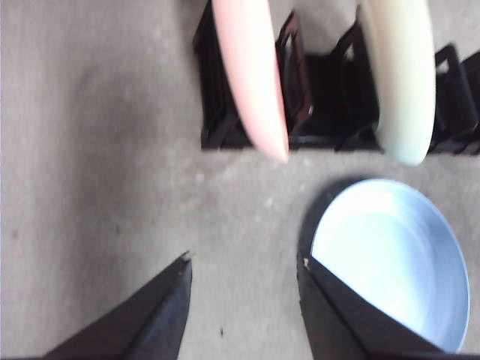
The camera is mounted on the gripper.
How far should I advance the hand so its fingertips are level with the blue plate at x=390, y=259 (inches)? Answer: around 8.6 inches
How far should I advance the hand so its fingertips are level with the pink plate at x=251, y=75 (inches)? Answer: around 5.0 inches
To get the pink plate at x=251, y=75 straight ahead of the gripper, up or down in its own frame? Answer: up
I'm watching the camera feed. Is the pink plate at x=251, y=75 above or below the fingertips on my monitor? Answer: above
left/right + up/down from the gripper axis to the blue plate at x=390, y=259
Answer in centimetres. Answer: right by 15.9 centimetres; down by 14.3 centimetres
